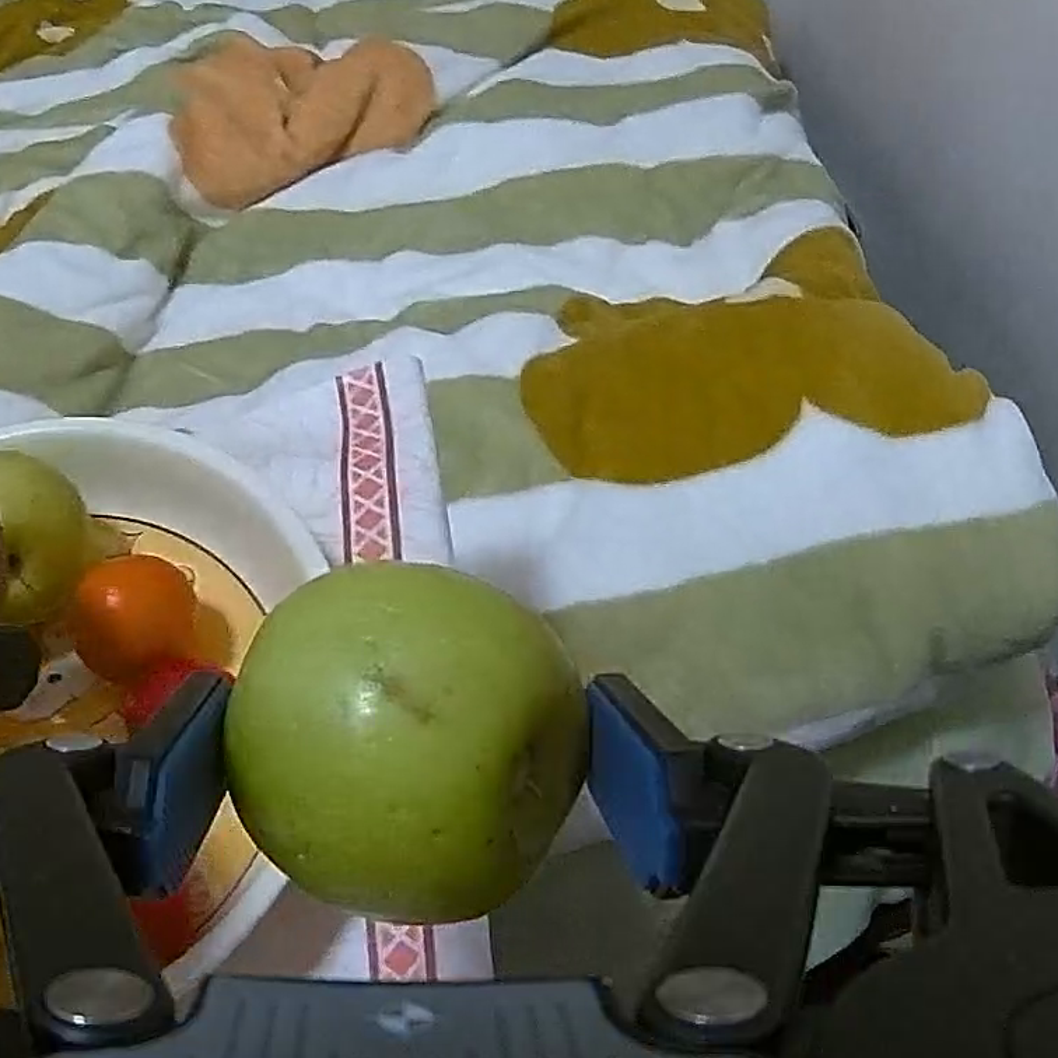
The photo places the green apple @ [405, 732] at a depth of 11.4 cm.
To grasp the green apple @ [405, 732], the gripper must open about 4.4 cm.
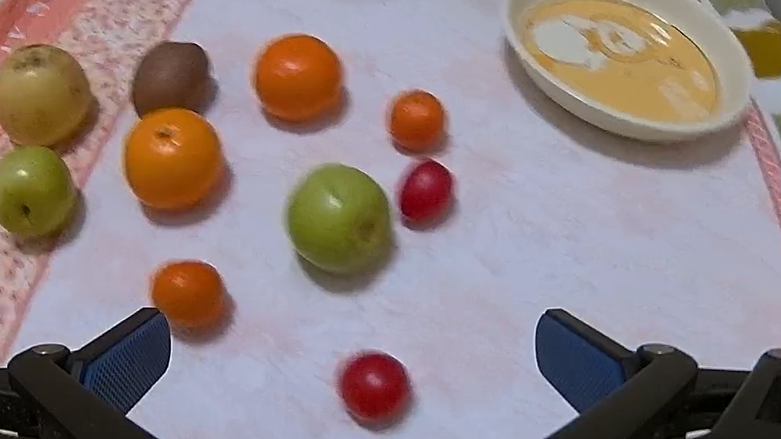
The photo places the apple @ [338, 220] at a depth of 26.9 cm.
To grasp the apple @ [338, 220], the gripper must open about 5.1 cm.
